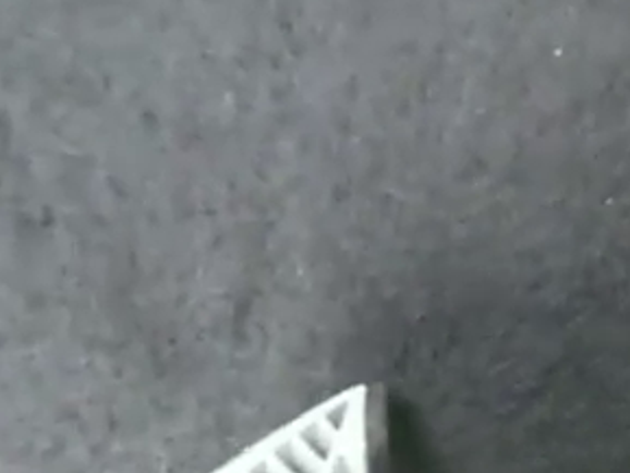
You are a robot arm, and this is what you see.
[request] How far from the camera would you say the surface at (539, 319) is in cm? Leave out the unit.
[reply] 12.6
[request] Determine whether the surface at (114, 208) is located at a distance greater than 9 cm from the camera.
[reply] Yes.
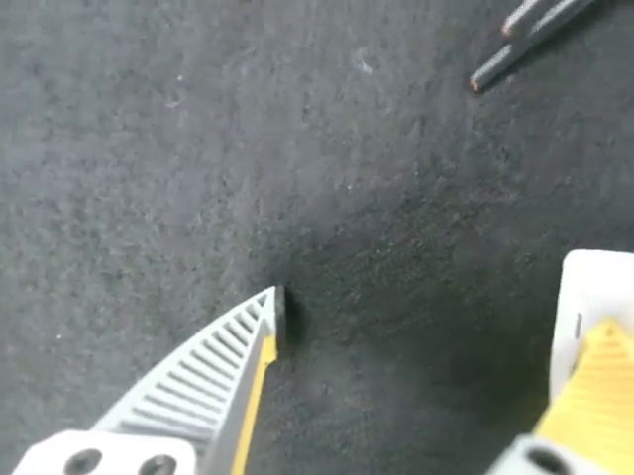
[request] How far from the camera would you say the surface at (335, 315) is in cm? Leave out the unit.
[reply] 12.7
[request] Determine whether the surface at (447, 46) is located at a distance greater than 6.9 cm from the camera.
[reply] Yes.
